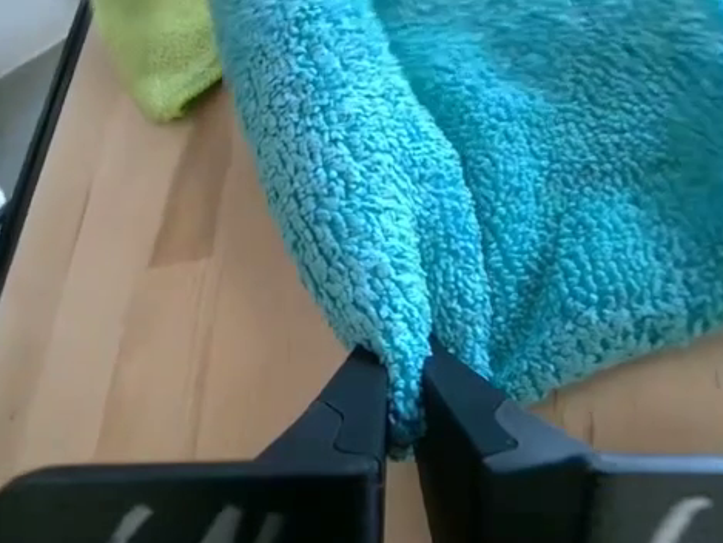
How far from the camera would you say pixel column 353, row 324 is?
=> ~9.8 centimetres.
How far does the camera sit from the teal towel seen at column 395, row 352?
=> ~9.2 centimetres.
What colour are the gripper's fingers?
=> The gripper's fingers are black.
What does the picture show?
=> A black two-fingered gripper holds a fuzzy teal cloth over a light wooden surface, with a yellow-green cloth near the top left.
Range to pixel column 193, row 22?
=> ~17.4 centimetres.
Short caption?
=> A black gripper pinches the corner of a fluffy cloth.
